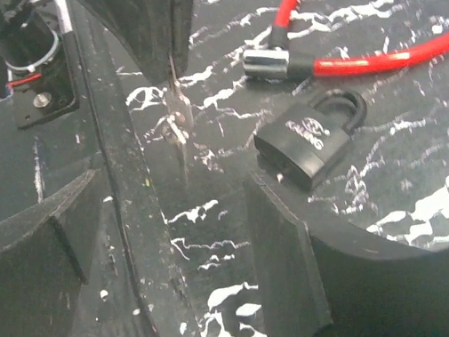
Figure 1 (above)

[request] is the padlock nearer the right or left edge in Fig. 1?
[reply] Right.
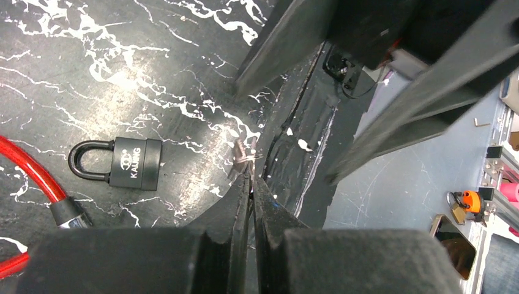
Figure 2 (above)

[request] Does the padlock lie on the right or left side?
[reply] Left.
